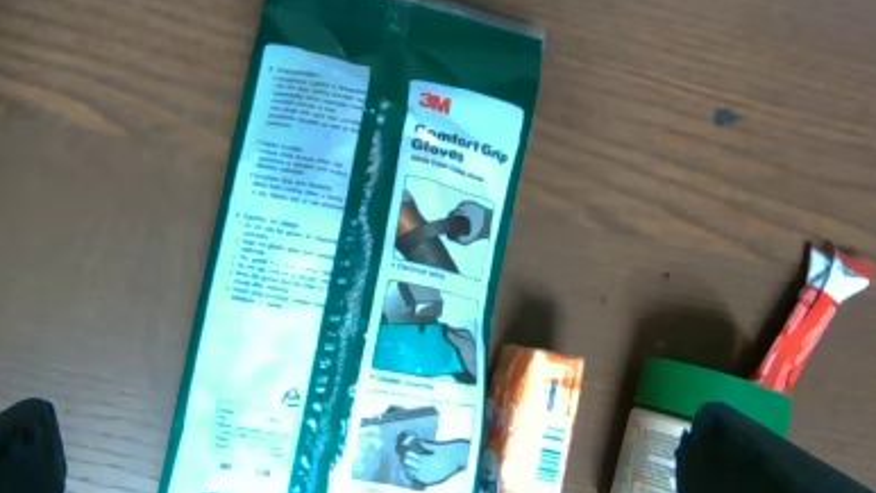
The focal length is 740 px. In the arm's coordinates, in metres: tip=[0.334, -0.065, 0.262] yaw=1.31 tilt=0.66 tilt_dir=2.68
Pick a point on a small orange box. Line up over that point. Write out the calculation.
Small orange box: at (534, 396)
Going straight down, the gripper lands at: (281, 358)
Error right in the image ≈ 0.109 m
Error up in the image ≈ -0.016 m
Image right, in the arm's axes = (cos(yaw), sin(yaw)) = (cos(1.31), sin(1.31)) = (0.258, 0.966)
Image up, in the arm's axes = (-sin(yaw), cos(yaw)) = (-0.966, 0.258)
Move = error right × image right + error up × image up = 0.109 × (0.258, 0.966) + (-0.016) × (-0.966, 0.258) = (0.044, 0.101) m
Target = tip + move = (0.334, -0.065) + (0.044, 0.101) = (0.378, 0.036) m
Length of the move = √(0.044² + 0.101²) = 0.110 m
Already lined up (within 0.02 m)? 0.110 ≥ 0.02, so no
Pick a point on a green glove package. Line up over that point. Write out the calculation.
Green glove package: at (318, 485)
Going straight down, the gripper lands at: (281, 358)
Error right in the image ≈ 0.017 m
Error up in the image ≈ -0.052 m
Image right, in the arm's axes = (cos(yaw), sin(yaw)) = (cos(1.31), sin(1.31)) = (0.258, 0.966)
Image up, in the arm's axes = (-sin(yaw), cos(yaw)) = (-0.966, 0.258)
Move = error right × image right + error up × image up = 0.017 × (0.258, 0.966) + (-0.052) × (-0.966, 0.258) = (0.055, 0.003) m
Target = tip + move = (0.334, -0.065) + (0.055, 0.003) = (0.389, -0.062) m
Length of the move = √(0.055² + 0.003²) = 0.055 m
Already lined up (within 0.02 m)? 0.055 ≥ 0.02, so no
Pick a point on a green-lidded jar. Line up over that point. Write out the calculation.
Green-lidded jar: at (681, 385)
Going straight down, the gripper lands at: (281, 358)
Error right in the image ≈ 0.189 m
Error up in the image ≈ -0.013 m
Image right, in the arm's axes = (cos(yaw), sin(yaw)) = (cos(1.31), sin(1.31)) = (0.258, 0.966)
Image up, in the arm's axes = (-sin(yaw), cos(yaw)) = (-0.966, 0.258)
Move = error right × image right + error up × image up = 0.189 × (0.258, 0.966) + (-0.013) × (-0.966, 0.258) = (0.061, 0.179) m
Target = tip + move = (0.334, -0.065) + (0.061, 0.179) = (0.395, 0.114) m
Length of the move = √(0.061² + 0.179²) = 0.189 m
Already lined up (within 0.02 m)? 0.189 ≥ 0.02, so no
